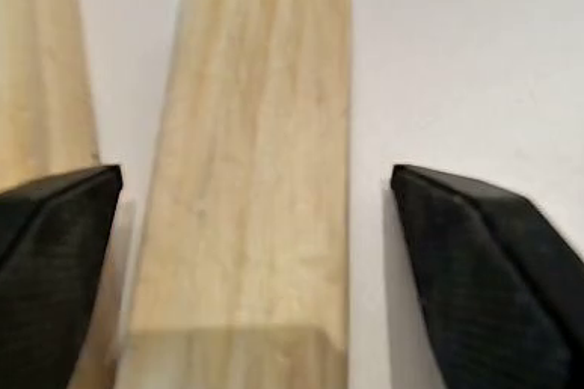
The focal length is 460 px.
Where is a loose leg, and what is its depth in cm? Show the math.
Pixel: (245, 157)
Endpoints: (142, 234), (347, 235)
Size in the image = √((347 - 142)² + (235 - 234)²) = 205 px
True size ≈ 4.1 cm
Distance from the camera = focal length × true size / size in the image = 460 × 4.1 / 205 = 9.2 cm
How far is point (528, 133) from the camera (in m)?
0.10
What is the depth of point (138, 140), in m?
0.11
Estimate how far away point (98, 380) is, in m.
0.10
